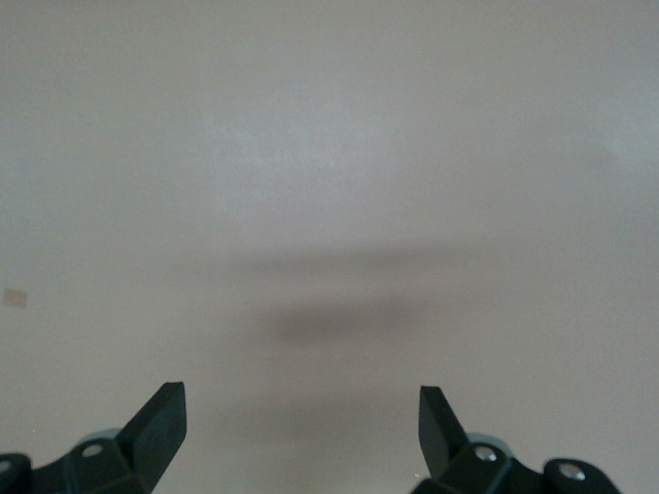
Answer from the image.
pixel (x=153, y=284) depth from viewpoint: 54.0 cm
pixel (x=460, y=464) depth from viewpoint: 10.1 cm
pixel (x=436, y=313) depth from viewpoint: 56.5 cm
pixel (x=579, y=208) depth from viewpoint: 55.6 cm
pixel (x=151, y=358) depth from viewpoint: 55.2 cm
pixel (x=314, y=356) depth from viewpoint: 56.4 cm
